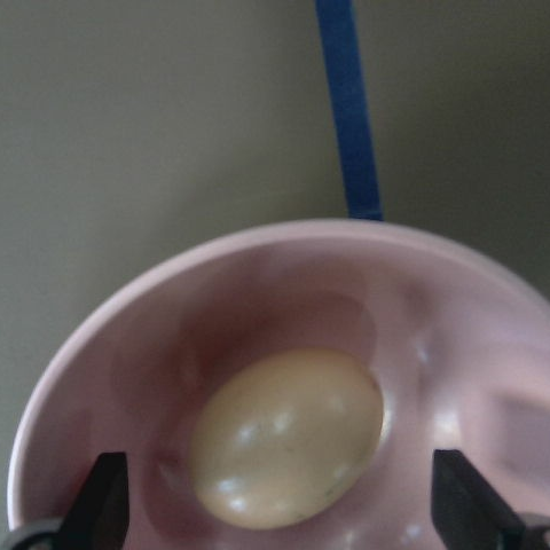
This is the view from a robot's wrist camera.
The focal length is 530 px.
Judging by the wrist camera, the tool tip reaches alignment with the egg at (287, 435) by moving up.
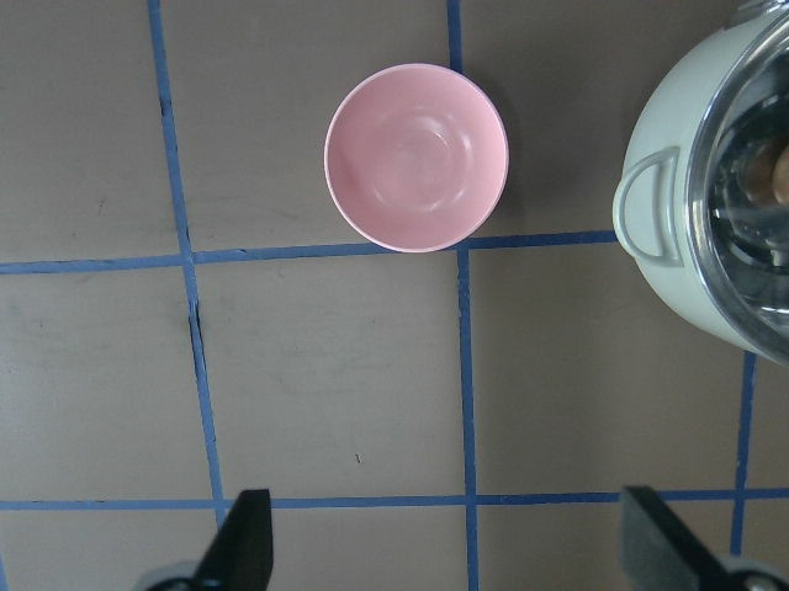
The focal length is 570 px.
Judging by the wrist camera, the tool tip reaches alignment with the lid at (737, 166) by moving up.
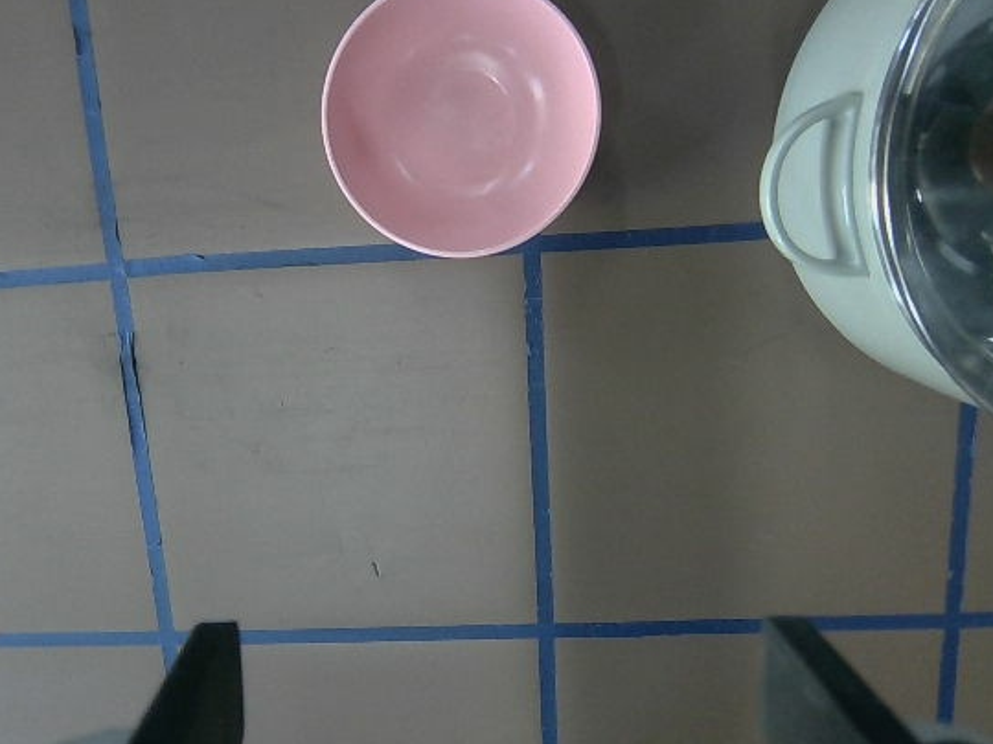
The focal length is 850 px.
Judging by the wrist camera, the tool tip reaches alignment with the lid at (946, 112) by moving up.
